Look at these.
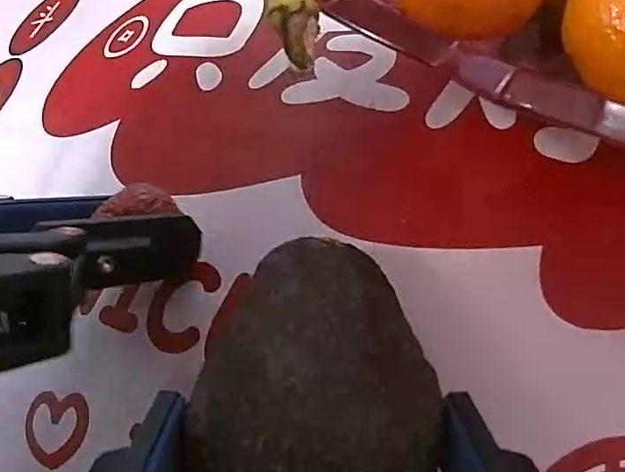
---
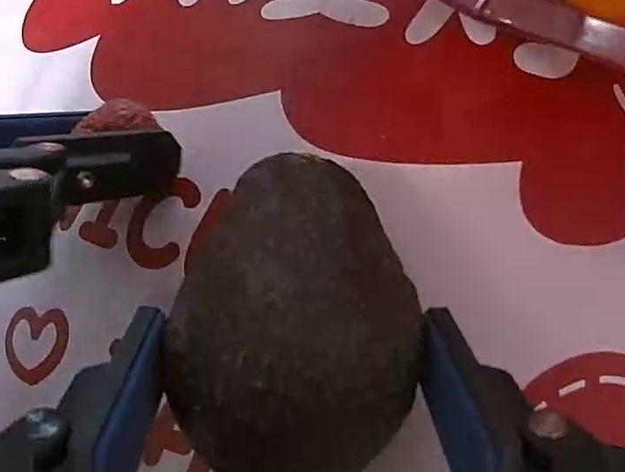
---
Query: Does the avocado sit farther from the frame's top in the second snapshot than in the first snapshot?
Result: no
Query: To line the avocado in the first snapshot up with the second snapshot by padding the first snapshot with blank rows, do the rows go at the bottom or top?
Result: bottom
